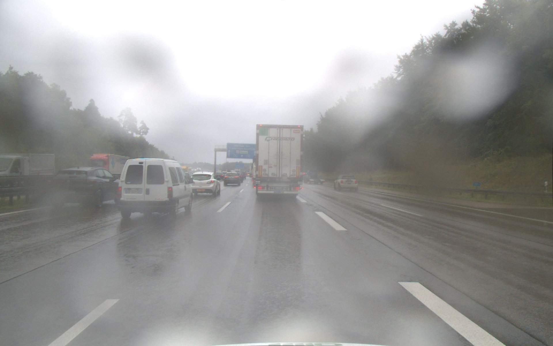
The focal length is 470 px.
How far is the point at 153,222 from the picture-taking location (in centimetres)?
1433

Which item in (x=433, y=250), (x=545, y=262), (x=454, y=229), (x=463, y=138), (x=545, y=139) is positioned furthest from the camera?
(x=463, y=138)

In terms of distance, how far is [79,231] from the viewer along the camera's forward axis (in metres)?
17.8

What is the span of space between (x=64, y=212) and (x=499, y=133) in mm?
37319

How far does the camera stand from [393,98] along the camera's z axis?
77076 mm

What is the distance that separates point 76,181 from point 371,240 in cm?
1236

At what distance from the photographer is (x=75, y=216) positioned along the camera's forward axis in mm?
17936

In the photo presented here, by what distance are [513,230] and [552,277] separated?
6537 millimetres

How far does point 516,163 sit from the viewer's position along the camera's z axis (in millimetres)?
32919

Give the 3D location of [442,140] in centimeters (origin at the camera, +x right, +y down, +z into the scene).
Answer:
(1938, -338, 5580)

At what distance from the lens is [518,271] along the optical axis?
24.2ft

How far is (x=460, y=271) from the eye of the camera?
7.39 m

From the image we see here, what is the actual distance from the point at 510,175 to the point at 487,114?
1687cm

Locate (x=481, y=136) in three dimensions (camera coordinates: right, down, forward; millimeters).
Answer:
(19340, -3115, 44895)

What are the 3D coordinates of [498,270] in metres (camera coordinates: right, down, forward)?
(3.50, 1.54, 7.50)

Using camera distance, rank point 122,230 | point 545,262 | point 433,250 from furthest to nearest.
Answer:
point 122,230, point 433,250, point 545,262

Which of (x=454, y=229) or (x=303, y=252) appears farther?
(x=303, y=252)

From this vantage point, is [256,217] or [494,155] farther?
[494,155]

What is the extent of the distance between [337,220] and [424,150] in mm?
58592

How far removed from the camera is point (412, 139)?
69.6 metres

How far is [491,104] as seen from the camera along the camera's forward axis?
148 feet

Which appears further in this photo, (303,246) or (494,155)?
(494,155)

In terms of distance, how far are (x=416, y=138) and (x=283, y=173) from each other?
47.7 m
